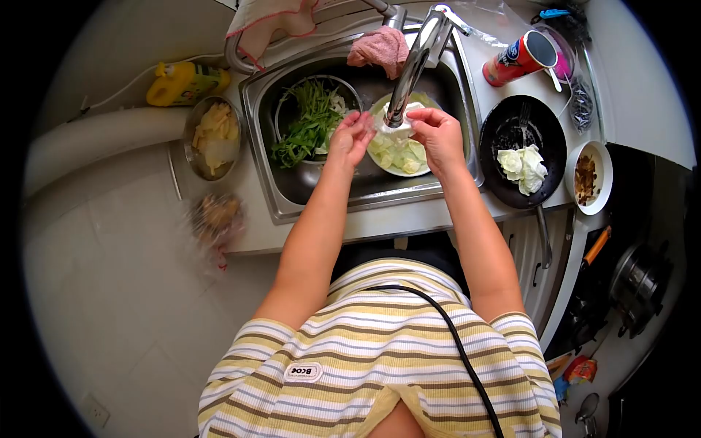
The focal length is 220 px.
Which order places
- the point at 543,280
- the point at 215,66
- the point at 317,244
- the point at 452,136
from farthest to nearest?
the point at 543,280 > the point at 215,66 > the point at 317,244 > the point at 452,136

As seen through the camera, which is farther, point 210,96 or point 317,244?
point 210,96

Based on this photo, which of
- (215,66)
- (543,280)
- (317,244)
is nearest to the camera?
(317,244)

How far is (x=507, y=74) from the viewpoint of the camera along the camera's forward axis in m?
0.296

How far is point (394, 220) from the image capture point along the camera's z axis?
0.541m

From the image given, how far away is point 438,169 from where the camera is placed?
0.325m

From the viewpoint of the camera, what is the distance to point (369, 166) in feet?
2.167

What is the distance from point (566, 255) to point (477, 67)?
630mm

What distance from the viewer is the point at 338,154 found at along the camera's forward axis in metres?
0.414

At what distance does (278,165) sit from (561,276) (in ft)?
3.284

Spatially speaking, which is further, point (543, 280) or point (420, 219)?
point (543, 280)

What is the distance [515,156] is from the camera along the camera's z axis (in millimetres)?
408

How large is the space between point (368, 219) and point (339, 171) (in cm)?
17.4

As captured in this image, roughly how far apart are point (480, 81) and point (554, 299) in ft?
2.582

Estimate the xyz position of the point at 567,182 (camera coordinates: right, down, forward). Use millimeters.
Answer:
(538, -107, 388)

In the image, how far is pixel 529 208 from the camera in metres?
0.444

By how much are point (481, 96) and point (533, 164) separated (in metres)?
0.198

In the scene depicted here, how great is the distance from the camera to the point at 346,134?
0.421 metres

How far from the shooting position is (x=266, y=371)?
157 mm

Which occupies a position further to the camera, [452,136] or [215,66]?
[215,66]

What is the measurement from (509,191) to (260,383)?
1.942 ft

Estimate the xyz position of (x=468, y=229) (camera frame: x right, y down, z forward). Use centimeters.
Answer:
(16.2, 0.9, 30.9)

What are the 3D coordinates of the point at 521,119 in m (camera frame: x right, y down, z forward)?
(0.379, -0.245, 0.387)
